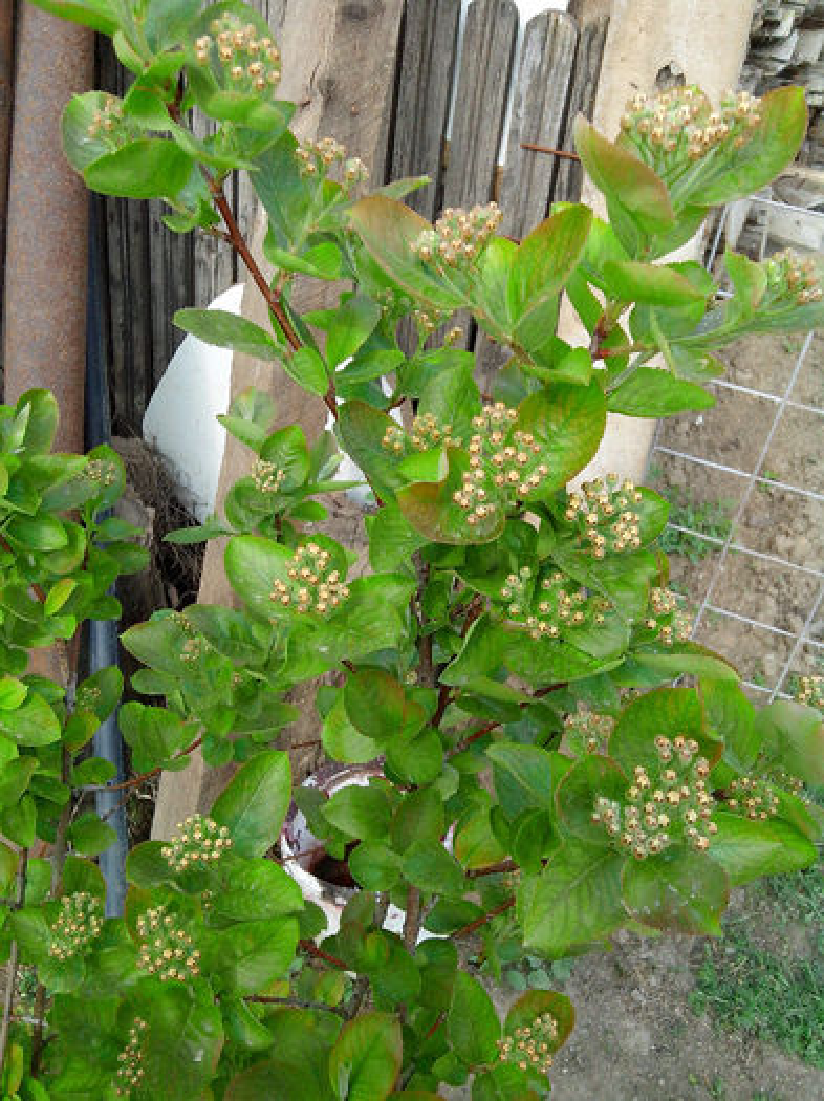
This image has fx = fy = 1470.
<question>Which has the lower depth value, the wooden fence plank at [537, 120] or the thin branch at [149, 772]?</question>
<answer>thin branch</answer>
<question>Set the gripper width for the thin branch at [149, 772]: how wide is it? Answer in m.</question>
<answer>0.004</answer>
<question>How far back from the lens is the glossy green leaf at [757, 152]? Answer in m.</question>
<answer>0.655</answer>
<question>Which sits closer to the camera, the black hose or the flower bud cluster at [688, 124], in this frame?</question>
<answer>flower bud cluster</answer>
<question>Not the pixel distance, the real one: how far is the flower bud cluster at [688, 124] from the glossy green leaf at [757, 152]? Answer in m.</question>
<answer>0.042</answer>
